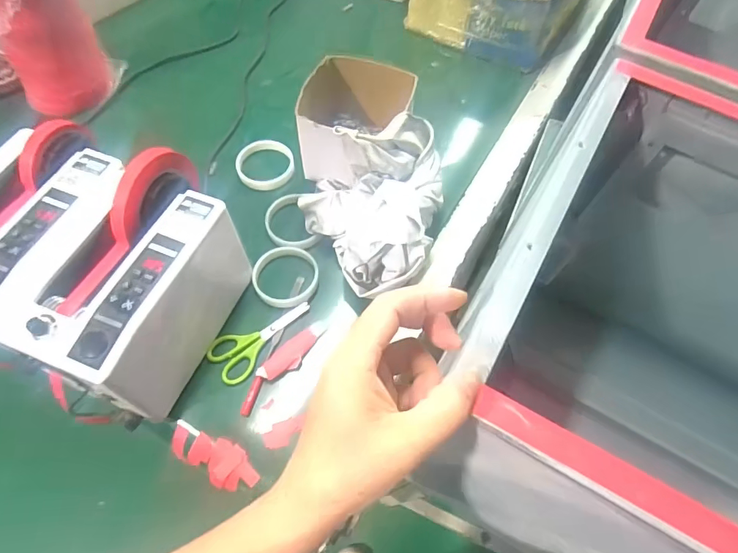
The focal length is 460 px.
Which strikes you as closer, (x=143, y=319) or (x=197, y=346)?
(x=143, y=319)

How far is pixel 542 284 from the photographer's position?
52.7cm

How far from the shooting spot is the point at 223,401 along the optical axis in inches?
20.38

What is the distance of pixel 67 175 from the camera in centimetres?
49.2

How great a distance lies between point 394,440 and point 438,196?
464 mm

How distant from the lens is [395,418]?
19.6cm

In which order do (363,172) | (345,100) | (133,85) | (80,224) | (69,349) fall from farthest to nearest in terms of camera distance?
(133,85), (345,100), (363,172), (80,224), (69,349)

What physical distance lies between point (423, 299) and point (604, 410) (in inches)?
16.76

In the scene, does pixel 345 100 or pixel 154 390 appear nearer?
pixel 154 390

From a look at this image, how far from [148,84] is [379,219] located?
54.2cm

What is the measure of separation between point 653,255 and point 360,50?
584mm

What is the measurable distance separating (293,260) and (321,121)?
0.794ft

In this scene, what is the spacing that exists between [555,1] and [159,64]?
67.8 centimetres

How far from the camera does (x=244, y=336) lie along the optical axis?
1.819 ft

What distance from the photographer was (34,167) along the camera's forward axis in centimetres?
49.2

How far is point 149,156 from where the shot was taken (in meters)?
0.468

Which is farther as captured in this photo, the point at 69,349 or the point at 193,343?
the point at 193,343

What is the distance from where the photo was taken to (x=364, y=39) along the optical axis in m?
0.818

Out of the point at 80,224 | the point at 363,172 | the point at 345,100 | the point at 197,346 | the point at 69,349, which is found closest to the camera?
the point at 69,349

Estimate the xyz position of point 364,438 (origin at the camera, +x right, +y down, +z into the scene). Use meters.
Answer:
(-0.002, 0.067, 0.189)

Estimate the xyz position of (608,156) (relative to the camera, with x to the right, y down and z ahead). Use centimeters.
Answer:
(21.5, -10.9, 41.2)

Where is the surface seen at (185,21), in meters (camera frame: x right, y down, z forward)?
(-0.350, -0.486, 0.871)

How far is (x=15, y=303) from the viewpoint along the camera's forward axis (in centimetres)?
42.3
